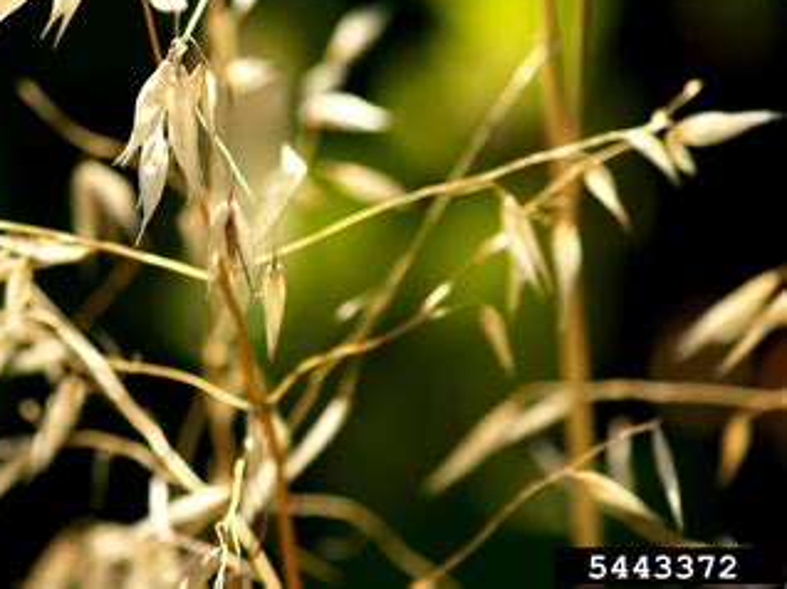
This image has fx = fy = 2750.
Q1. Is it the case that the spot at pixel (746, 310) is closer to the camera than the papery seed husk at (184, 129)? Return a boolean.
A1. False

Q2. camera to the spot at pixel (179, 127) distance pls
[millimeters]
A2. 399 millimeters.

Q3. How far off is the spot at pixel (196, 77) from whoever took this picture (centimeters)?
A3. 40.4 centimeters.

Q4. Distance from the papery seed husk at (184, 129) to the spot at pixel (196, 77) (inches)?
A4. 0.4 inches.

